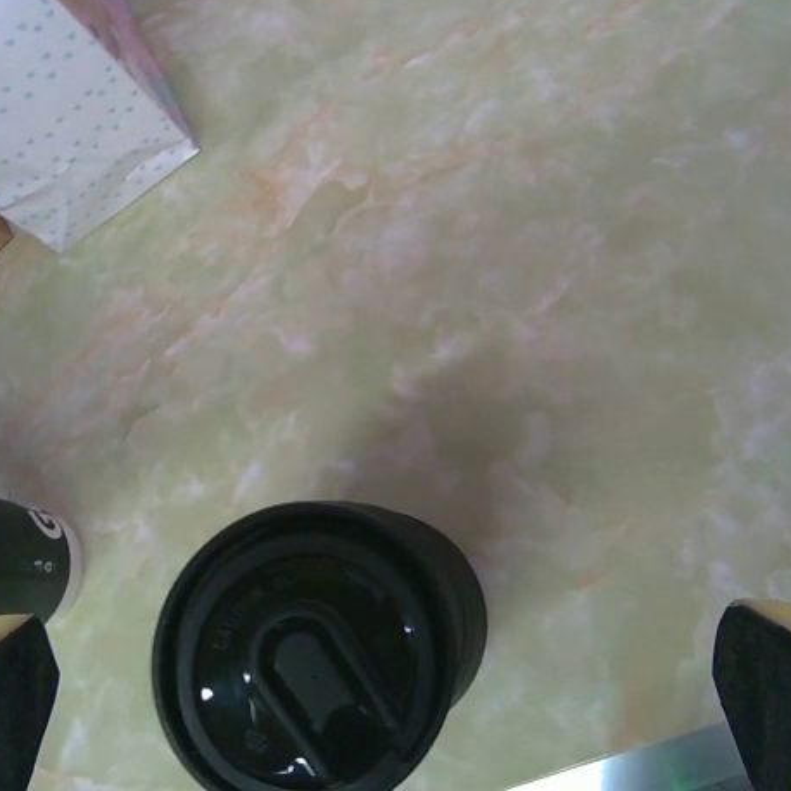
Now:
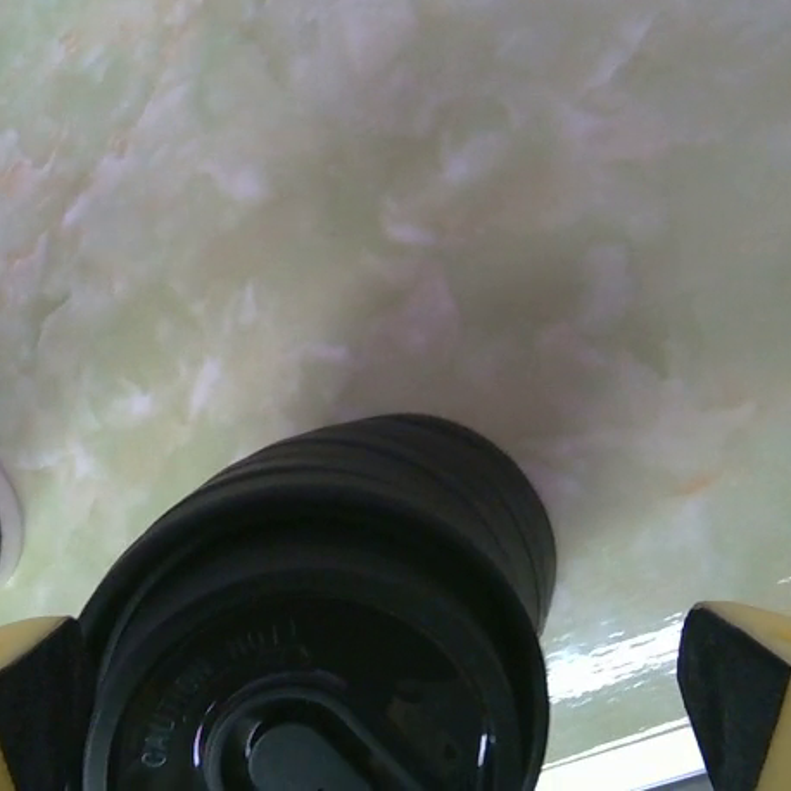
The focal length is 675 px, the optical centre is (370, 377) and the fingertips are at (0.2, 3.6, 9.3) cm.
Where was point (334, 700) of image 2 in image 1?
[324, 618]
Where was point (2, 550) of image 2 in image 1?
[66, 589]
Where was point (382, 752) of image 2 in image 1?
[349, 656]
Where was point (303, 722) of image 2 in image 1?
[306, 632]
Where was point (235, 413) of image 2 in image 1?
[267, 503]
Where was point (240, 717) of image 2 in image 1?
[271, 625]
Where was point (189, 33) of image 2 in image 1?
[277, 244]
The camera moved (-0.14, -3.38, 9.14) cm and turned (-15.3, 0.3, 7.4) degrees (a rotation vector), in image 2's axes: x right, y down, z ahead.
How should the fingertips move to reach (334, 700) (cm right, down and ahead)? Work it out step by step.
Same point in image 1: (324, 618)
Lens distortion: small
Without the rotation = (324, 618) rotated by (15.3, -0.3, -7.4) degrees = (342, 433)
Shift in y = 433 - 700 = -267 px
Pixels from centre = 433 - 377 = 56 px
Depth = (focal length * move down - pixels from centre * move ahead) / shift = (675 * (-3.38) - 56 * 9.14) / (-267) = (-2281.5 - 511.84) / (-267) = -2793.34 / (-267) = 10.5 cm
Right of the camera = (x - centre x) * depth / focal length = (334 - 370) * 10.5 / 675 = -0.6 cm
Down from the camera = (y - centre y) * depth / focal length = (700 - 377) * 10.5 / 675 = 5.0 cm
Offset = (right, down, depth) - fingertips = (-0.6, 5.0, 10.5) - (0.2, 3.6, 9.3) = (-0.8, 1.4, 1.2) cm
Between the fingers? maybe
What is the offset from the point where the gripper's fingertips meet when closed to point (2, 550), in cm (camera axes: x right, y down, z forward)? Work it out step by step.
Same point in image 1: (66, 589)
Lens distortion: small
Without the rotation = (66, 589) rotated by (15.3, -0.3, -7.4) degrees = (95, 438)
Shift in y = 438 - 550 = -112 px
Pixels from centre = 438 - 377 = 61 px
Depth = (focal length * move down - pixels from centre * move ahead) / shift = (675 * (-3.38) - 61 * 9.14) / (-112) = (-2281.5 - 557.54) / (-112) = -2839.04 / (-112) = 25.3 cm
Right of the camera: about -13.9 cm
Down from the camera: about 6.6 cm
Offset = (right, down, depth) - fingertips = (-13.9, 6.6, 25.3) - (0.2, 3.6, 9.3) = (-14.1, 3.0, 16.0) cm
Between the fingers? no
